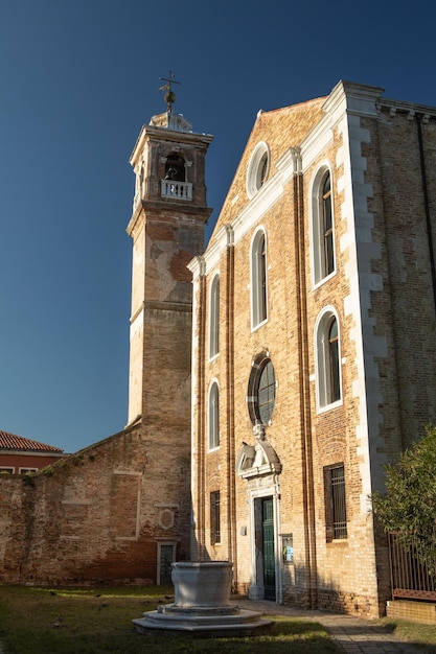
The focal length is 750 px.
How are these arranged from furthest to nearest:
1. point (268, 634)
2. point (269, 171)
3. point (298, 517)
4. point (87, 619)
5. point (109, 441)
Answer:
1. point (109, 441)
2. point (269, 171)
3. point (298, 517)
4. point (87, 619)
5. point (268, 634)

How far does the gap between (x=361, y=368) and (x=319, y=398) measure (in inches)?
85.2

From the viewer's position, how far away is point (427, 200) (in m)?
16.8

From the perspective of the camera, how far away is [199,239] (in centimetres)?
3005

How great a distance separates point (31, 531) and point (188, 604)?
12540 millimetres

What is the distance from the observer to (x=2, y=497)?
23750 mm

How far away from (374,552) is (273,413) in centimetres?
593

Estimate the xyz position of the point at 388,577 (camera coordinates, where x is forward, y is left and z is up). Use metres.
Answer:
(13.76, -3.11, -4.57)

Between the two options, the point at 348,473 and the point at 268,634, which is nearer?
the point at 268,634

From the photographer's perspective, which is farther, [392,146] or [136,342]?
[136,342]

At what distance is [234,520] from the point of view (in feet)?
68.6

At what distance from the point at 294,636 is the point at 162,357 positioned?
56.9 ft

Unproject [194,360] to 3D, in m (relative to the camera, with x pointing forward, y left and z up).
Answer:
(25.28, 0.77, -1.14)

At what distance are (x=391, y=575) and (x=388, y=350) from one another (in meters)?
4.30

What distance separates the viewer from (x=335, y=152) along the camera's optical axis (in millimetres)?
17219

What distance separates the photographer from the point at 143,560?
25.1 metres

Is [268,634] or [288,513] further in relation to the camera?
[288,513]

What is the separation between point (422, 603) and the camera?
12.7m

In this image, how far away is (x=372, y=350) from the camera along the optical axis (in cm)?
1502

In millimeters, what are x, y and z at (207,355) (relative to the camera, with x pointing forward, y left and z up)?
(24859, 345, -949)

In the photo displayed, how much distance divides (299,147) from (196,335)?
340 inches

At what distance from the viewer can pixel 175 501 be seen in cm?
2609

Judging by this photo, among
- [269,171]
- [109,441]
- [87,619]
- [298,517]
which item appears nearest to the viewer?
[87,619]
